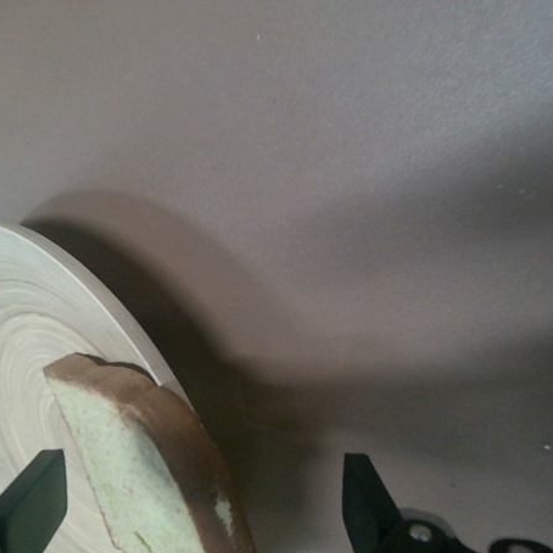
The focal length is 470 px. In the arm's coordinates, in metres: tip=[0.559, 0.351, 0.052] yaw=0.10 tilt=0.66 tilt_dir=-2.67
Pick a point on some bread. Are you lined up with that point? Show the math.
Bread: pixel (160, 480)
Going straight down, the gripper lands at: (209, 465)
Gap right in the picture ≈ -0.018 m
Gap up in the picture ≈ -0.011 m
Picture right, in the arm's axes = (cos(yaw), sin(yaw)) = (cos(0.10), sin(0.10)) = (0.995, 0.100)
Picture up, in the arm's axes = (-sin(yaw), cos(yaw)) = (-0.100, 0.995)
Move = gap right · picture right + gap up · picture up = -0.018 · (0.995, 0.100) + (-0.011) · (-0.100, 0.995) = (-0.017, -0.013) m
Target = tip + move = (0.559, 0.351) + (-0.017, -0.013) = (0.542, 0.338) m
Distance to move = √((-0.017)² + (-0.013)²) = 0.021 m
Lined up (within 0.02 m)? 0.021 ≥ 0.02, so no
